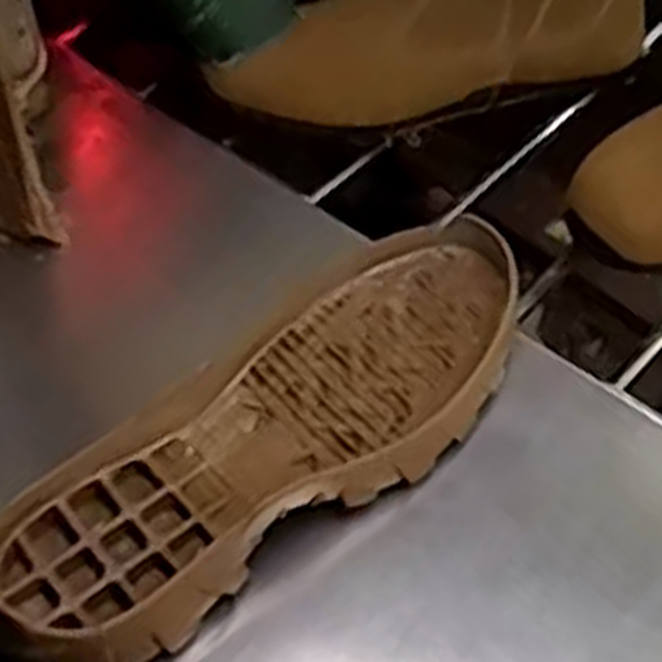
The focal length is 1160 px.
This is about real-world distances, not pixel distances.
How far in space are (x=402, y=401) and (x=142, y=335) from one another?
286 mm

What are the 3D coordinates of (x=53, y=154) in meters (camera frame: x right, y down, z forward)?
(-0.152, -0.098, 0.674)

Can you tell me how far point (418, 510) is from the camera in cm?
52.3

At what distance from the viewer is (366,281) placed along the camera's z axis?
0.578 metres

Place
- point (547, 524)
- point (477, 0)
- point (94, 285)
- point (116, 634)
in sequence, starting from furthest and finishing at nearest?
point (94, 285), point (477, 0), point (547, 524), point (116, 634)

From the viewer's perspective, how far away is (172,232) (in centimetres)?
74.0

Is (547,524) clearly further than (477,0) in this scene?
No

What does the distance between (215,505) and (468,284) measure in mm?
165

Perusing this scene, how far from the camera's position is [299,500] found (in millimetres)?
480

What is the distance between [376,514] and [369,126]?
0.812 ft

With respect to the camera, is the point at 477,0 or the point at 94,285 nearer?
the point at 477,0

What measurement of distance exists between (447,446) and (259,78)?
0.262 meters

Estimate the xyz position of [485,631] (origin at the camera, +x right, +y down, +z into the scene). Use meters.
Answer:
(0.064, 0.124, 0.475)

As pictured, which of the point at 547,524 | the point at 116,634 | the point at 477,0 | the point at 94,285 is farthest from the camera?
the point at 94,285

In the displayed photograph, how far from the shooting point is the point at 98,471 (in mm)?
503

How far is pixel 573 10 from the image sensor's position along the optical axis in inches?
26.16

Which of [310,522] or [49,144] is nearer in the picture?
[310,522]

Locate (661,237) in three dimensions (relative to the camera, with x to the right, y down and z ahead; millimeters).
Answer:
(175, -49, 597)

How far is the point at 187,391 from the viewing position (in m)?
0.517

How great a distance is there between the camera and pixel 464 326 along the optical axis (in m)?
0.551

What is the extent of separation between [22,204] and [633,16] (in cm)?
36.3

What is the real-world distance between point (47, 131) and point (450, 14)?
236 mm

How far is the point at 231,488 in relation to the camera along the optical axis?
0.501 metres
